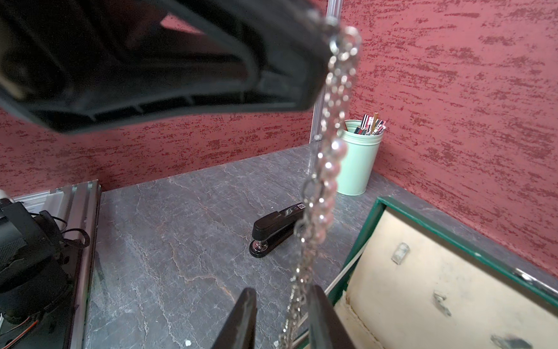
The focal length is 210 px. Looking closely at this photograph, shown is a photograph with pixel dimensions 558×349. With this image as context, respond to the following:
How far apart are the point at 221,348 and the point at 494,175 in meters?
0.620

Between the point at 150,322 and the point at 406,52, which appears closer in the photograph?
the point at 150,322

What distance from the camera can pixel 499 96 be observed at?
0.423 meters

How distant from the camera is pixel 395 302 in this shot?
0.682 feet

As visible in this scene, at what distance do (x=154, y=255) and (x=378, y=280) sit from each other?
36.6 centimetres

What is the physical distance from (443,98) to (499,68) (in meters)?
0.099

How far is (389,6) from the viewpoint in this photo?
1.815 ft

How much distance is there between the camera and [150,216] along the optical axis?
1.499 ft

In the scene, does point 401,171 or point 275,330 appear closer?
point 275,330

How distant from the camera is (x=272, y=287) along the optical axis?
1.133ft

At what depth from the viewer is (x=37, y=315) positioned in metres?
0.274

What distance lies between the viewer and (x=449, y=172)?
526mm

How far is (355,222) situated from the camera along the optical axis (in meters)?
0.478

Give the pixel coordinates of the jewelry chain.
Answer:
(328, 175)

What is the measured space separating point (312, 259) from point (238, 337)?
34 millimetres

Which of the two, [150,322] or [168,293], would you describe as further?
[168,293]

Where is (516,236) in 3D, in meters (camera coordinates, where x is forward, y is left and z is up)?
(0.449, -0.500, -0.122)

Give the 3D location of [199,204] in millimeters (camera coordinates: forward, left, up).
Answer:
(499, 186, -64)
